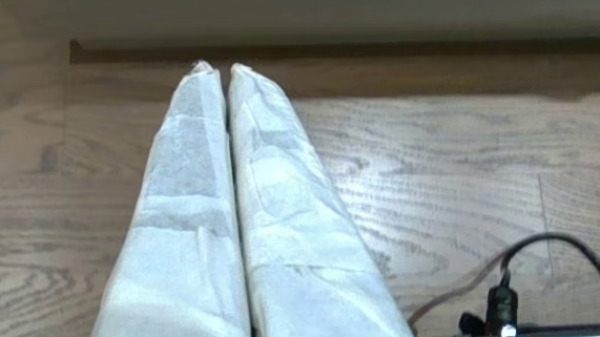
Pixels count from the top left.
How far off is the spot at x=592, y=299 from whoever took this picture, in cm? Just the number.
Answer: 93.1
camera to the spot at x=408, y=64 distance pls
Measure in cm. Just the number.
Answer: 97.2
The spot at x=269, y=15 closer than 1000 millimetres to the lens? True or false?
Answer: True.
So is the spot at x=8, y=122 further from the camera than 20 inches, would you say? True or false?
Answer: True.
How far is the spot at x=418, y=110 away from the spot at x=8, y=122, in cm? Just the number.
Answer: 55.3
